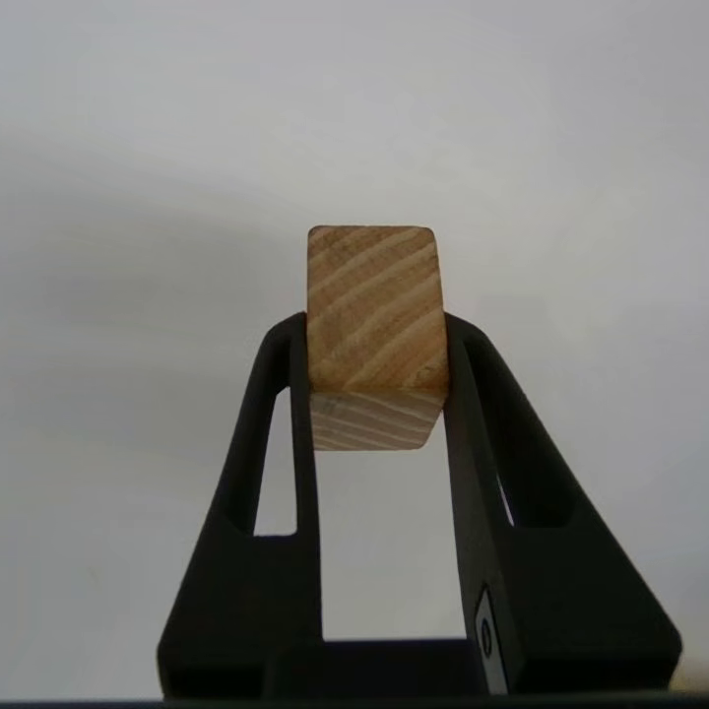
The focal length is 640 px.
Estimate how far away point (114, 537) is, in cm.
25.3
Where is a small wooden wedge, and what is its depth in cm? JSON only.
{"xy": [376, 329], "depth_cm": 11.9}
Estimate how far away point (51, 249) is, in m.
0.221
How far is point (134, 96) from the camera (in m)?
0.212
